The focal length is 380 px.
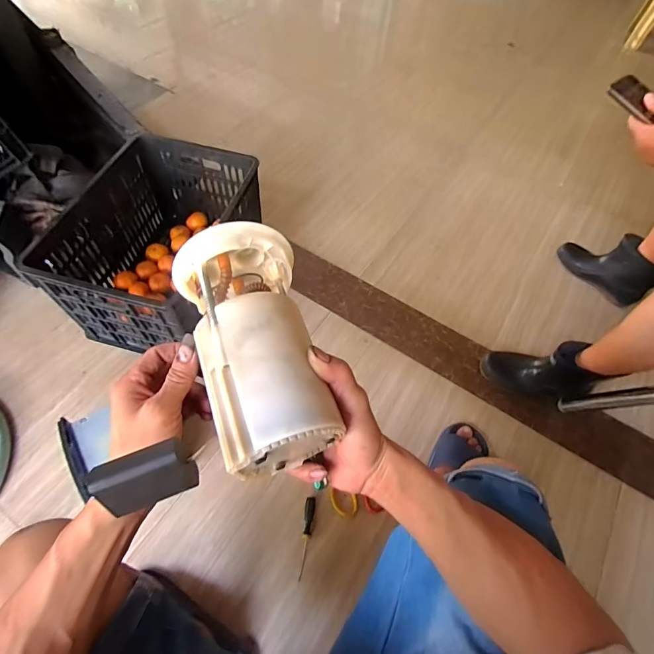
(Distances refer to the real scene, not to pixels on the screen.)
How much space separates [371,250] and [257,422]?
38.82 inches

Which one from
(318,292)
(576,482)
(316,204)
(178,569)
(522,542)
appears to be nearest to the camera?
(522,542)

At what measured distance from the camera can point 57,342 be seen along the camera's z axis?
93.0 cm

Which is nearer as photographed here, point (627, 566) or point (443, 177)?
point (627, 566)

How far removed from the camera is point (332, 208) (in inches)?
49.77

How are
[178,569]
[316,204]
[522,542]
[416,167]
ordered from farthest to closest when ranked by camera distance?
[416,167], [316,204], [178,569], [522,542]

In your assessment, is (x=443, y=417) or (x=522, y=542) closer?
(x=522, y=542)

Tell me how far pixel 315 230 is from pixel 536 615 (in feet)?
3.500

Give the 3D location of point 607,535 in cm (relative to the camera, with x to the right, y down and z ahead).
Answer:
(58.2, 43.2, 78.4)

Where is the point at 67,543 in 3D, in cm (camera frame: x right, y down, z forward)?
(-20.3, 16.9, 29.5)

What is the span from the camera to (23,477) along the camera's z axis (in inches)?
30.30

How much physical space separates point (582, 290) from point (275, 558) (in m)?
1.105

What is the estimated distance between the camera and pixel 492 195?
1336 mm

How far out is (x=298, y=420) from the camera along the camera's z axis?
0.879 ft

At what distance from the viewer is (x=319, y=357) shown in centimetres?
30.1

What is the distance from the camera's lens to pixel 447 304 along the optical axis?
1092 millimetres

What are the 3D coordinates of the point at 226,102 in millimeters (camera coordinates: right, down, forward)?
(-439, -975, 1645)

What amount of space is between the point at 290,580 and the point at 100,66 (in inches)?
74.56

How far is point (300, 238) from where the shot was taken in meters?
1.168

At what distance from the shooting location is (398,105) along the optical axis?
1669mm

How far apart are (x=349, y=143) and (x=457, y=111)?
0.503 metres

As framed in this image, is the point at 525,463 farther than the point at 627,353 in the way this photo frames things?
Yes

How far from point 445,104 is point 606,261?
3.215 ft
